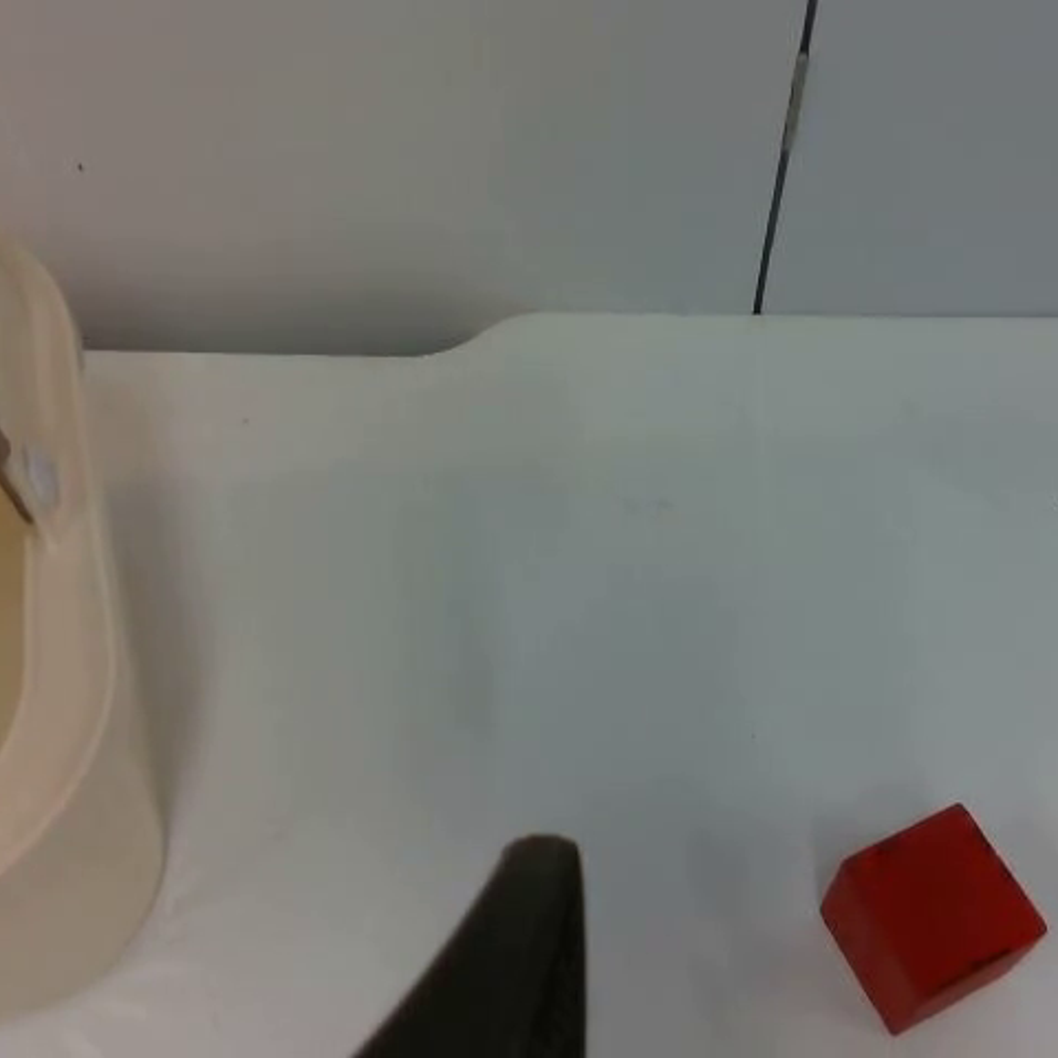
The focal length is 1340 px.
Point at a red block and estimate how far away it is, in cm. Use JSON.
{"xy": [933, 915], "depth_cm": 44.1}
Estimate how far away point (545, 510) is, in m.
0.59
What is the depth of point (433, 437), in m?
0.61
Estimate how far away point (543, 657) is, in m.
0.55
